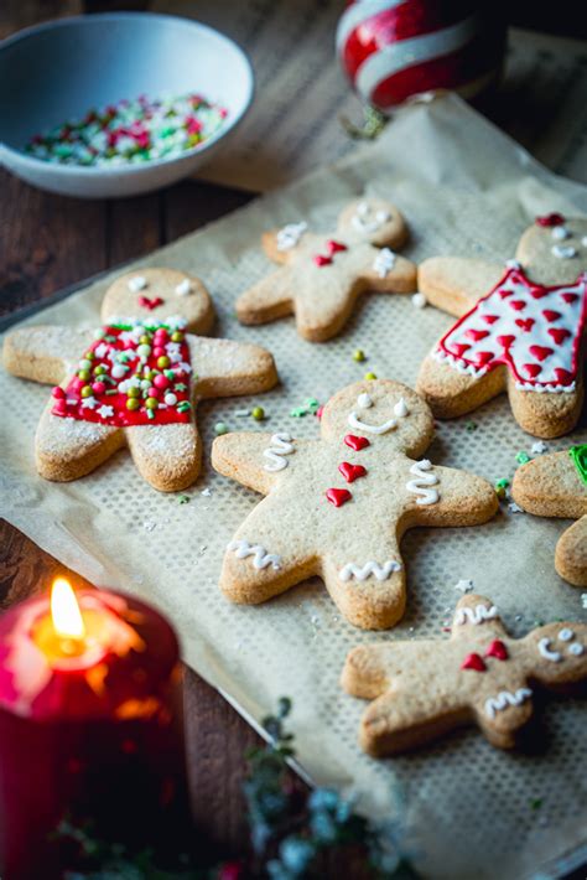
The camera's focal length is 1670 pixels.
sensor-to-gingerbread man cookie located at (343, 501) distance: 526 mm
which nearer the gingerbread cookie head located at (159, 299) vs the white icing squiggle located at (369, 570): the white icing squiggle
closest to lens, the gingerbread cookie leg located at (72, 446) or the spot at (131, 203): the gingerbread cookie leg located at (72, 446)
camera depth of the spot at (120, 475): 555 mm
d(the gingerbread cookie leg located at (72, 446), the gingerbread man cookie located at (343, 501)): 93 mm
